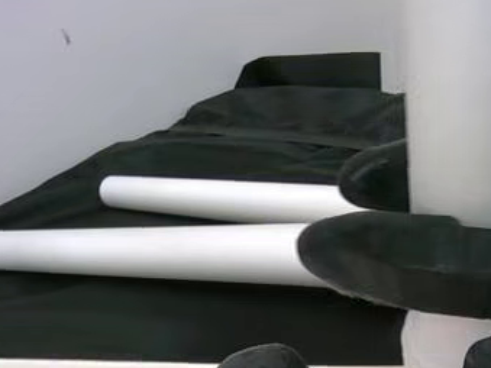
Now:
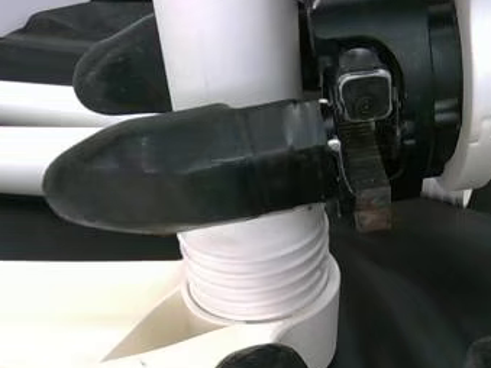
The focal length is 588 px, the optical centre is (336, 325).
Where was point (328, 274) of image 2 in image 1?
hidden
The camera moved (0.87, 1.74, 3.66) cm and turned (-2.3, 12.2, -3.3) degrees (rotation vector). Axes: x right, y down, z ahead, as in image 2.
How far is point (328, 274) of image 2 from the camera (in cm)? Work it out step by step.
Match in image 1: hidden, so can't triangulate
Depth ≈ 19.0 cm
